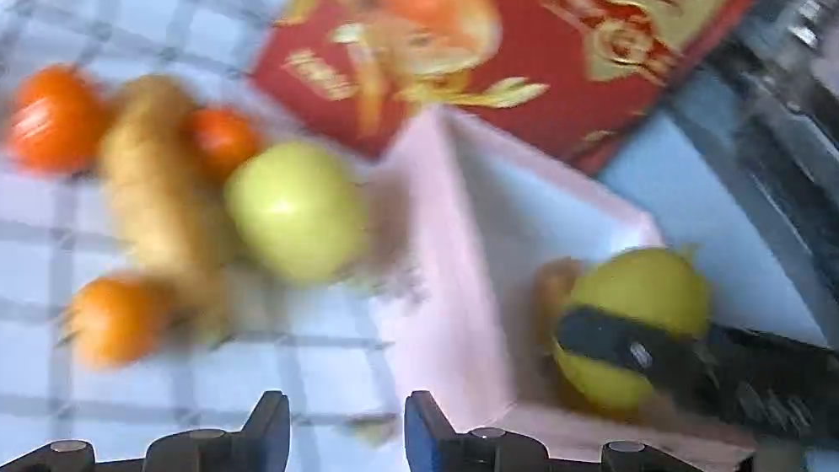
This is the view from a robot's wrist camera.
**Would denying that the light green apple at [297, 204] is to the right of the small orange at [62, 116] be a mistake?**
Yes

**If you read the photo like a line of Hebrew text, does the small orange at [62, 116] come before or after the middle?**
After

